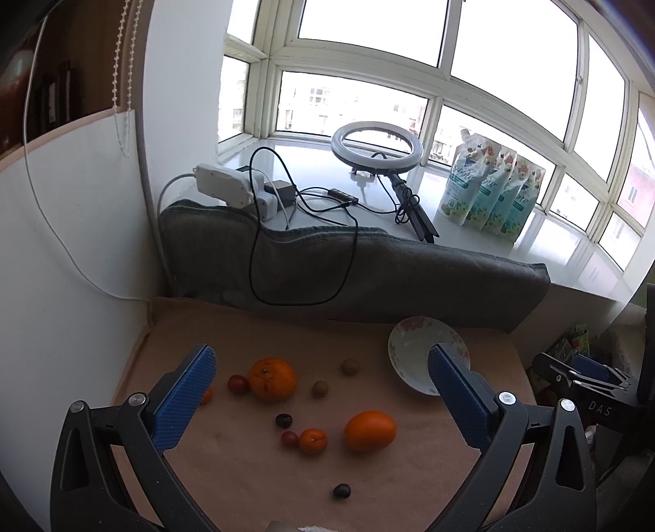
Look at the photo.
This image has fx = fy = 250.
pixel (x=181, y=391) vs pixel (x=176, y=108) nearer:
pixel (x=181, y=391)
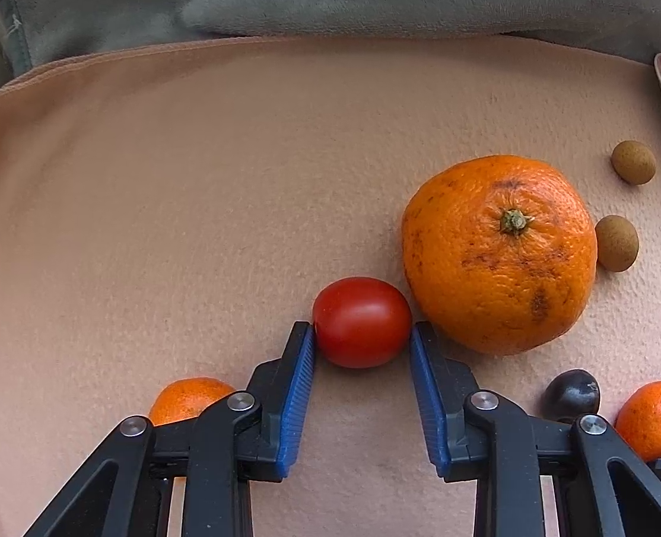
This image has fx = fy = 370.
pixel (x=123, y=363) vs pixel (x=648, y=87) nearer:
pixel (x=123, y=363)
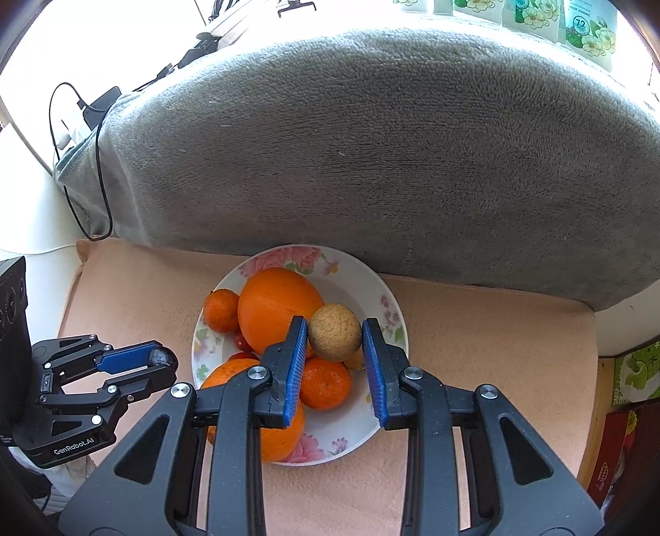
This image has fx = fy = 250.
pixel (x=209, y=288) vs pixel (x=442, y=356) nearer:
pixel (x=442, y=356)
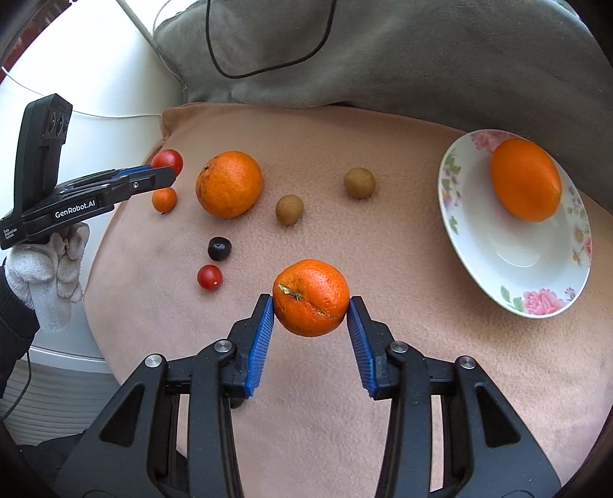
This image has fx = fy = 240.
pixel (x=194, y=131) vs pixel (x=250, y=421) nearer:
pixel (x=250, y=421)
